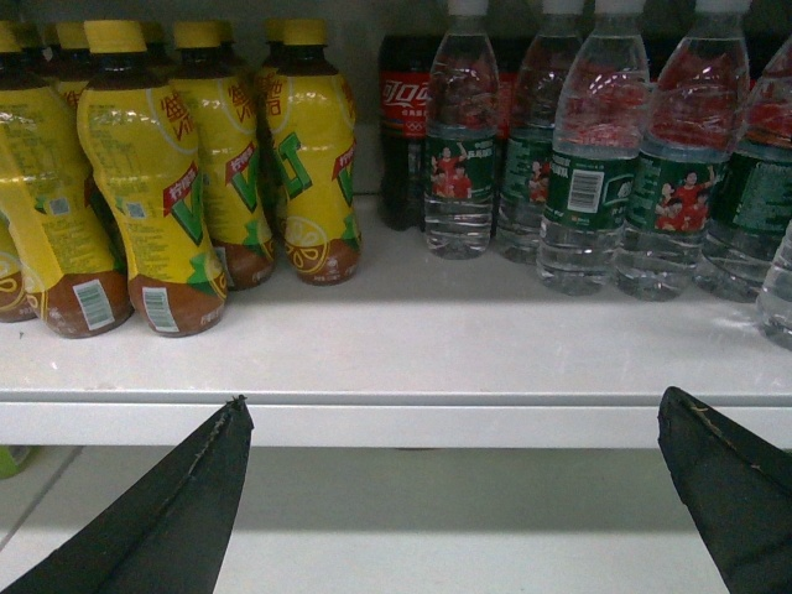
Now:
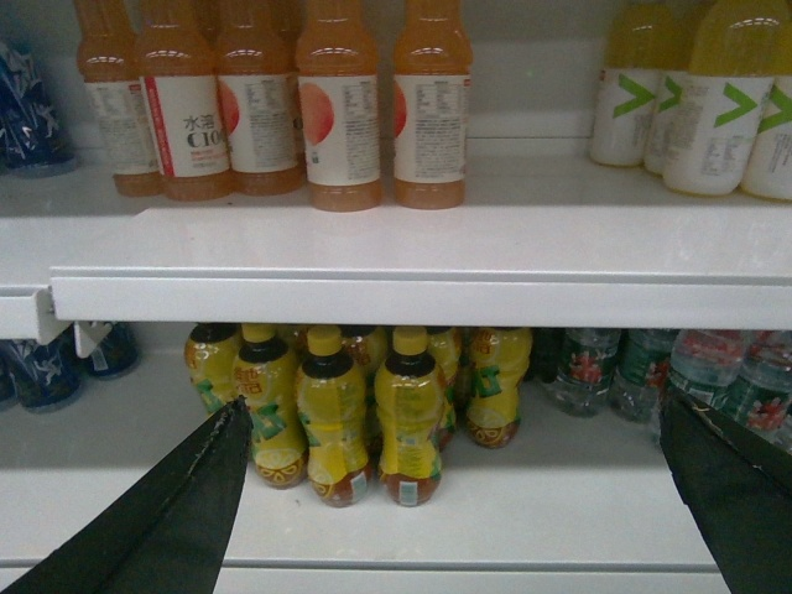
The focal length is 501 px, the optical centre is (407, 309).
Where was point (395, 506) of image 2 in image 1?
[153, 337]
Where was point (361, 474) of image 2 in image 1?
[95, 283]
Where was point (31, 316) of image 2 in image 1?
out of view
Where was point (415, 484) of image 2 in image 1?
[162, 291]
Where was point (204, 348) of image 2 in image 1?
out of view
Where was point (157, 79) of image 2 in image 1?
out of view
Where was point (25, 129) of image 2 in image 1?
out of view
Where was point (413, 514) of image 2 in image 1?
[174, 345]
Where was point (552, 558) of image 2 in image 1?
[350, 390]
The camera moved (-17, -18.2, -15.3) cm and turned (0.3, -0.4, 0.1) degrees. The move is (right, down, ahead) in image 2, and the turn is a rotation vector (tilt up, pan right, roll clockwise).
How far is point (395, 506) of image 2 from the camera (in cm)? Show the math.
In image 1: (153, 337)
Lens distortion: small
Corrected for the turn = (153, 337) rotated by (-0.3, 0.4, -0.1) degrees = (157, 340)
Disparity in x = 157 - 395 = -238 px
Pixels from centre = 157 - 407 = -250 px
Depth = (focal length * move right - pixels from centre * move ahead) / disparity = (501 * (-17) - (-250) * (-15.3)) / (-238) = (-8517 - 3825) / (-238) = -12342 / (-238) = 51.9 cm
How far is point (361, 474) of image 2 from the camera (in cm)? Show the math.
In image 1: (95, 283)
Lens distortion: small
Corrected for the turn = (95, 283) rotated by (-0.3, 0.4, -0.1) degrees = (100, 286)
Disparity in x = 100 - 361 = -261 px
Pixels from centre = 100 - 407 = -307 px
Depth = (focal length * move right - pixels from centre * move ahead) / disparity = (501 * (-17) - (-307) * (-15.3)) / (-261) = (-8517 - 4697.1) / (-261) = -13214.1 / (-261) = 50.6 cm
